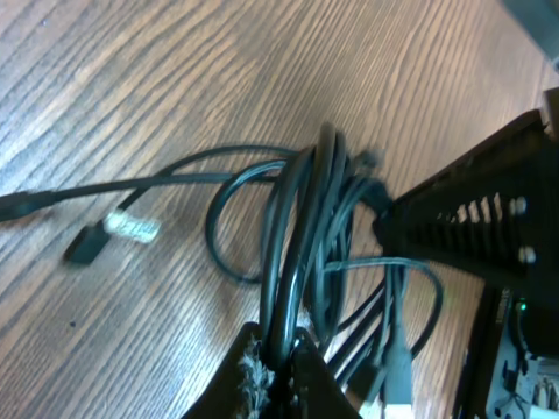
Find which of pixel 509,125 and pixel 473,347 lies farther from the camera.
Pixel 473,347.

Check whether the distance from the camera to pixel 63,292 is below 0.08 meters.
No.

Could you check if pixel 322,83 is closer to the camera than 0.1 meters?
No.

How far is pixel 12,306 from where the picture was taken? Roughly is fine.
0.16 meters.

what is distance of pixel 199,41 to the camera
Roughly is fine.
0.22 meters.

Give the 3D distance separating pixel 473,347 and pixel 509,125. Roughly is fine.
0.26 meters.

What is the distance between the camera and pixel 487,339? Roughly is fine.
0.33 meters.

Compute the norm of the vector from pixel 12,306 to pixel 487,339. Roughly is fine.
0.35 meters.

